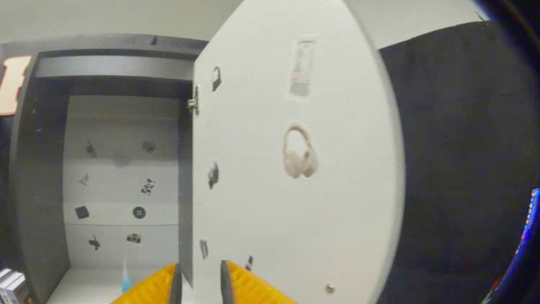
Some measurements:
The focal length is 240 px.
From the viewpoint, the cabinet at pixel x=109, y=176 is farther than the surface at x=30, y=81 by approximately 305 millimeters.
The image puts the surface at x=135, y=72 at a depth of 430 millimeters.
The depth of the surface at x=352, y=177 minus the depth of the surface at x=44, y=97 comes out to -191 millimeters.
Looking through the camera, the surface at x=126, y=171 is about 619 millimeters away.
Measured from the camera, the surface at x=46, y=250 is 303 millimeters away.
